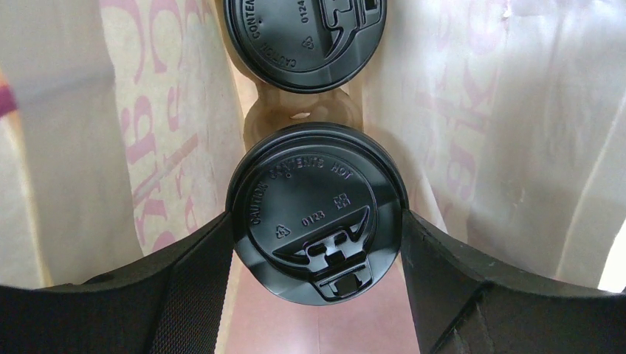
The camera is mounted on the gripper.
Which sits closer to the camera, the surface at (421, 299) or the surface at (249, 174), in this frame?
The surface at (421, 299)

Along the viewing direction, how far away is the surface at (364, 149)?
135mm

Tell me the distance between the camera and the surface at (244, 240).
144mm

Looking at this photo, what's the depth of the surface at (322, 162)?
136mm

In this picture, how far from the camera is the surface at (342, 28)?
134mm

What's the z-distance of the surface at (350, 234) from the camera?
144mm

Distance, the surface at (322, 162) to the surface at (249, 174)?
32mm

